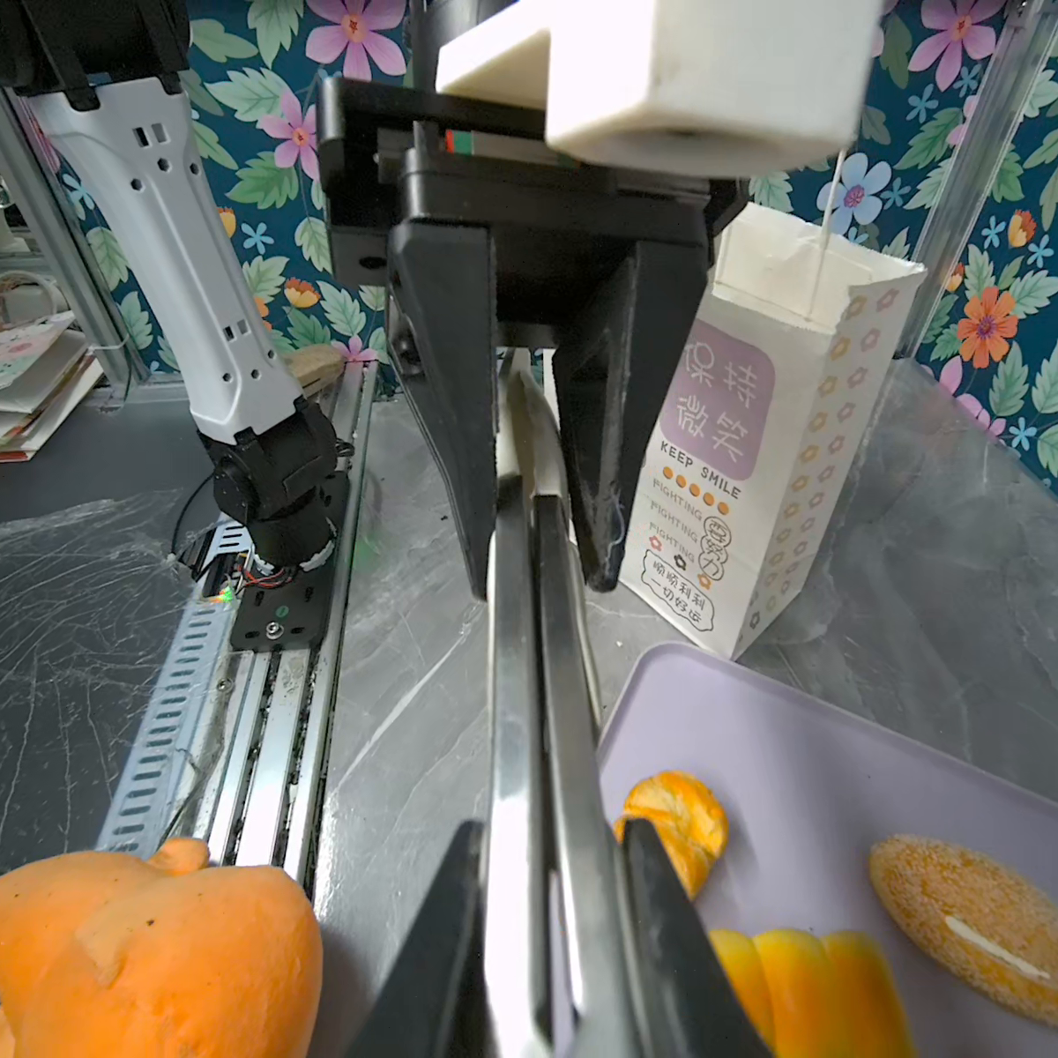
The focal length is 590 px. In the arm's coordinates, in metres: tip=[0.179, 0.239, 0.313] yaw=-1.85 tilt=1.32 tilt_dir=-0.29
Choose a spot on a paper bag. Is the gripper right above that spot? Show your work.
Paper bag: at (763, 432)
Where the gripper would land: (546, 848)
Offset right in the image ~ 0.127 m
Offset up in the image ~ 0.246 m
Image right, in the arm's axes = (cos(yaw), sin(yaw)) = (cos(-1.85), sin(-1.85)) = (-0.276, -0.961)
Image up, in the arm's axes = (-sin(yaw), cos(yaw)) = (0.961, -0.276)
Move = offset right * image right + offset up * image up = 0.127 * (-0.276, -0.961) + 0.246 * (0.961, -0.276) = (0.201, -0.190) m
New position = tip + move = (0.179, 0.239) + (0.201, -0.190) = (0.380, 0.049) m
Distance to move = sqrt(0.201**2 + (-0.190)**2) = 0.277 m
Lined up (within 0.02 m)? 0.277 >= 0.02, so no
